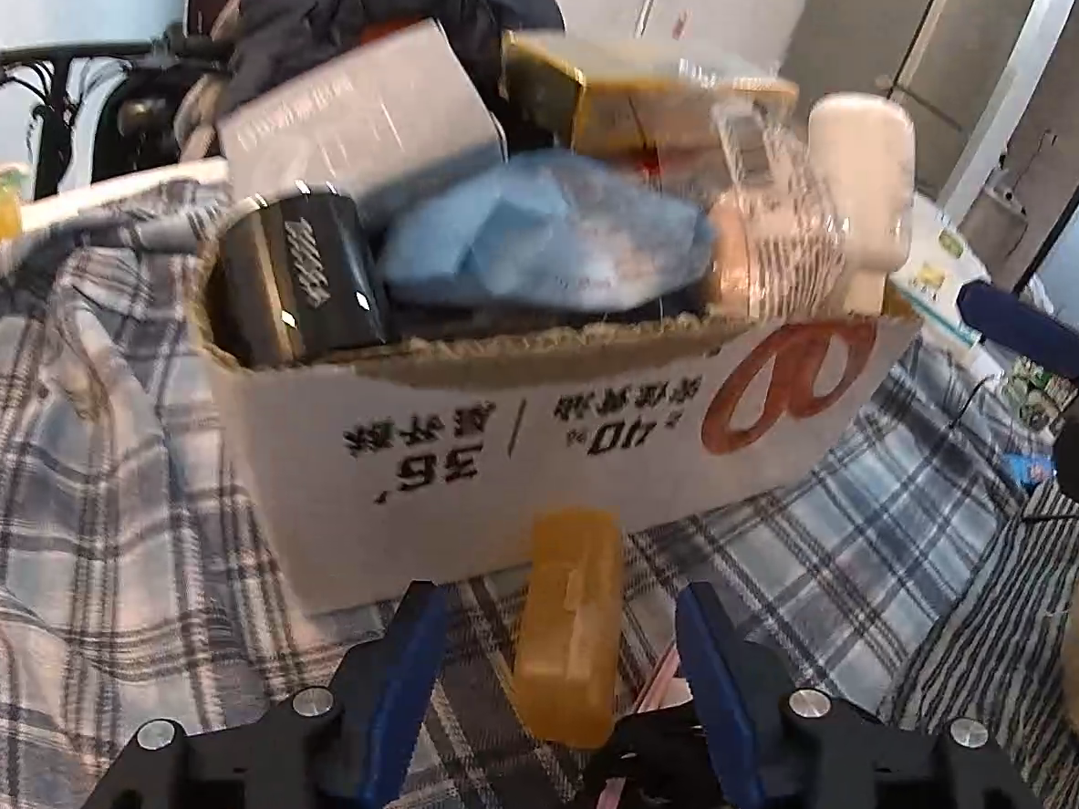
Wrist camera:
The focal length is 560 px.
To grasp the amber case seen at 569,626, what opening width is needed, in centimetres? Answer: About 2.4 centimetres.
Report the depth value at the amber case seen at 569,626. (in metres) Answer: Roughly 0.125 metres.
